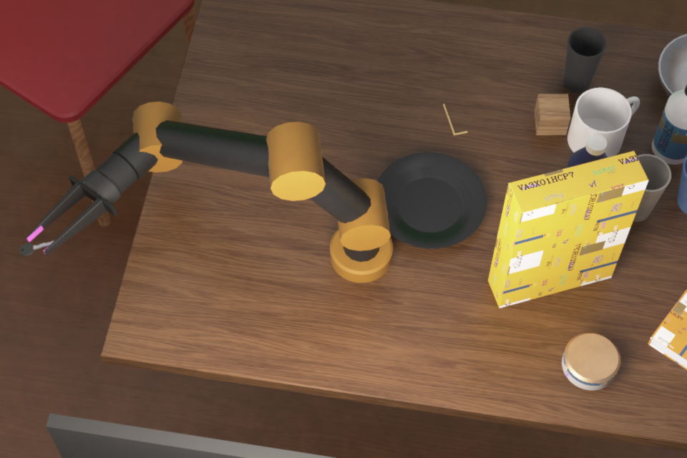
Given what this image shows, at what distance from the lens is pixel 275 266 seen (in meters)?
2.054

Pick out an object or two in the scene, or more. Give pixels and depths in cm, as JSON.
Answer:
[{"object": "plate", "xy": [433, 200], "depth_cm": 211.4}, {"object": "box", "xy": [564, 227], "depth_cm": 184.5}]

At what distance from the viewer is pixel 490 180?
7.014 ft

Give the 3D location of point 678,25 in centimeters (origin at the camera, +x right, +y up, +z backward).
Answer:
(88.7, 53.8, -338.8)

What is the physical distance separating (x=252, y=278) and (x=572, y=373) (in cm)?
52.2

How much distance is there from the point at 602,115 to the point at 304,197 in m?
0.640

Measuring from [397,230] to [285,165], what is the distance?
0.362m

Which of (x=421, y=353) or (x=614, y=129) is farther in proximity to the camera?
(x=614, y=129)

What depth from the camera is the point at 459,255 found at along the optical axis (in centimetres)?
206.5

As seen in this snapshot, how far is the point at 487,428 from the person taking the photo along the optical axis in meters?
2.812

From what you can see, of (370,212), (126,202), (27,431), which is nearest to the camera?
(370,212)

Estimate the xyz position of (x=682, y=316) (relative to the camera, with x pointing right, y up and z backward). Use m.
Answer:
(0.524, -0.136, -1.981)

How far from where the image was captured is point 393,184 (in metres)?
2.120

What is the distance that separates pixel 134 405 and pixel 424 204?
3.395 feet

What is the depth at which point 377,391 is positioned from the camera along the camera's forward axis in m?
1.945

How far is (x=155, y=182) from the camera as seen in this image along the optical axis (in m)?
2.134

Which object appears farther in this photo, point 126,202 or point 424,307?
point 126,202

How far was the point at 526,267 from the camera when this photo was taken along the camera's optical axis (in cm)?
191.8
